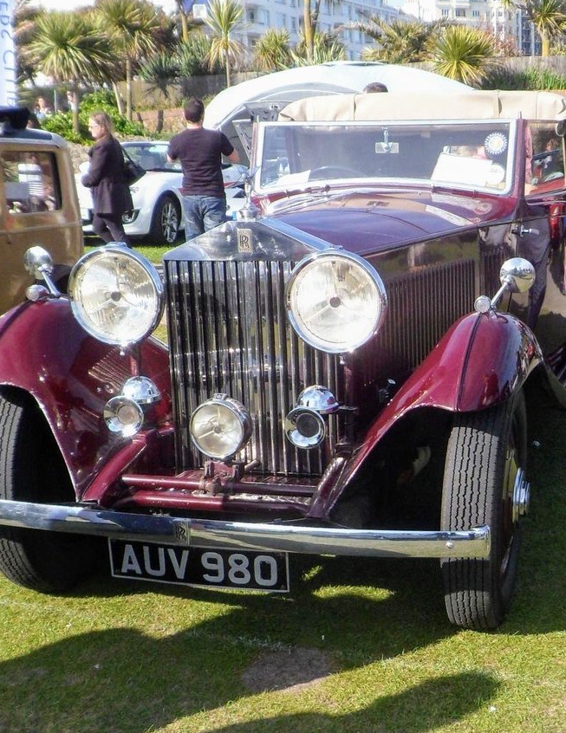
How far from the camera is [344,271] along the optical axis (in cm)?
296

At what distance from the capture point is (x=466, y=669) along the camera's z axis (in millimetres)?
2869

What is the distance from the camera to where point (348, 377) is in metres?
3.18

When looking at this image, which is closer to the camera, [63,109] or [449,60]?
[449,60]

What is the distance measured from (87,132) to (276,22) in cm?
6127

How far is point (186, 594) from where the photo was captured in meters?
3.51

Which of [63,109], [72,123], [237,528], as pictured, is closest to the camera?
[237,528]

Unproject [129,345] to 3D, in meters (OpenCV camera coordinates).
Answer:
(-0.54, -0.07, 3.30)

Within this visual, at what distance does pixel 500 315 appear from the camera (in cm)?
320

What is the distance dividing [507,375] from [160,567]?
128cm

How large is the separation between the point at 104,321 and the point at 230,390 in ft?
1.66

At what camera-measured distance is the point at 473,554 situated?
2704mm

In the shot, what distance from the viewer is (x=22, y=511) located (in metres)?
2.96

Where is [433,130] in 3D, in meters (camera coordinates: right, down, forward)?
(0.70, -1.10, 4.39)

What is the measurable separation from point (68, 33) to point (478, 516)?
2827 cm

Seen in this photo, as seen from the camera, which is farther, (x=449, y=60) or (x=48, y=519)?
(x=449, y=60)

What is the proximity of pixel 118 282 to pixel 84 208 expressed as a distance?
10.5 meters

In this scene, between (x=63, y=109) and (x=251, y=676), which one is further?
(x=63, y=109)

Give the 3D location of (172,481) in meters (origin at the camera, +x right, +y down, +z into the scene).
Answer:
(-0.37, 0.39, 3.16)

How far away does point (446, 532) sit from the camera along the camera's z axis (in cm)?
269

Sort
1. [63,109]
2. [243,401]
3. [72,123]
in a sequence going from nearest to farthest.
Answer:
1. [243,401]
2. [72,123]
3. [63,109]

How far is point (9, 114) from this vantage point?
5.91m

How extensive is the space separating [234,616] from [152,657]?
367mm
